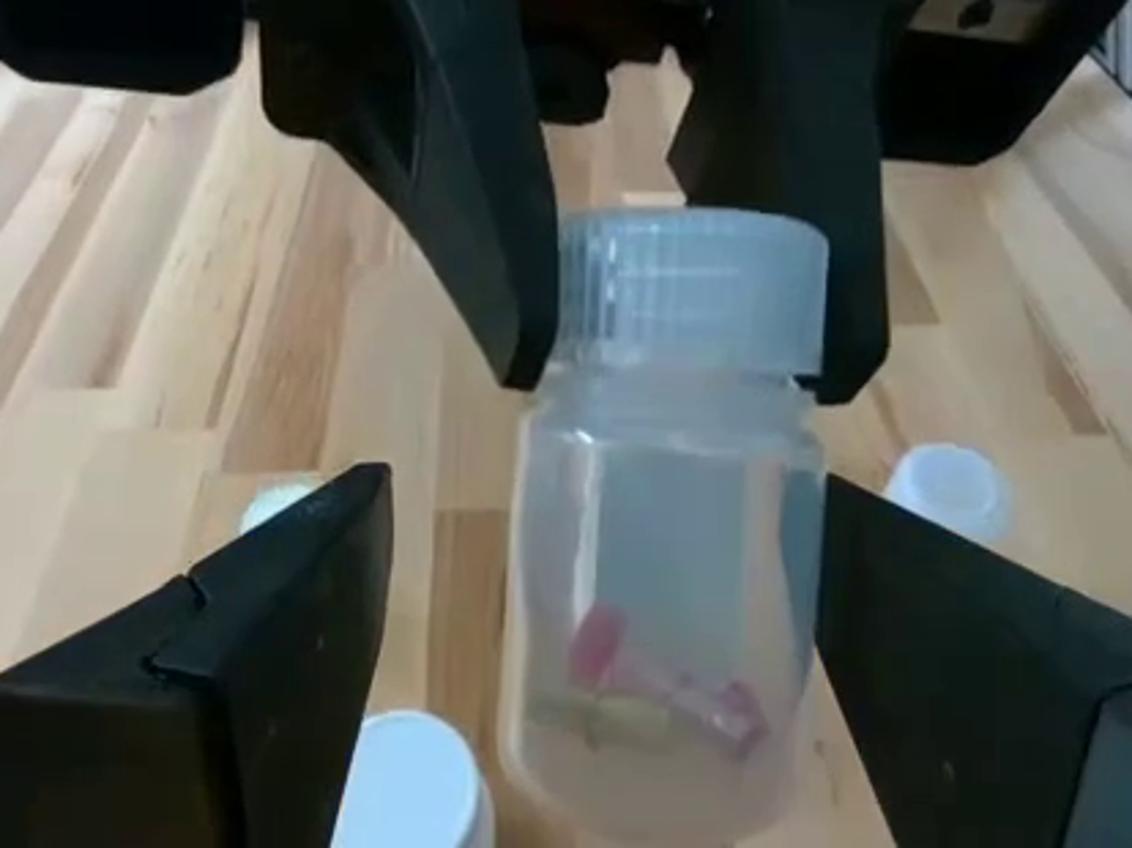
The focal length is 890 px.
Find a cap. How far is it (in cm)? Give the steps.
Position in the image: (693, 283)
Opposite edges: (561, 279), (823, 295)
Size in pixels = √((823 − 561)² + (295 − 279)²) = 262 px
Actual size ≈ 2.8 cm
Distance = focal length × actual size / size in pixels = 890 × 2.8 / 262 = 9.5 cm
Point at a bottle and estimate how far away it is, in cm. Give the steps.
Position in the image: (668, 491)
Opposite edges: (516, 518), (822, 533)
Size in pixels = √((822 − 516)² + (533 − 518)²) = 306 px
Actual size ≈ 3.3 cm
Distance = focal length × actual size / size in pixels = 890 × 3.3 / 306 = 9.6 cm
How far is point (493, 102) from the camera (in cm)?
9.7
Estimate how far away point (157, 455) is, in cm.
34.6
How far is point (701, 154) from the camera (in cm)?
13.4
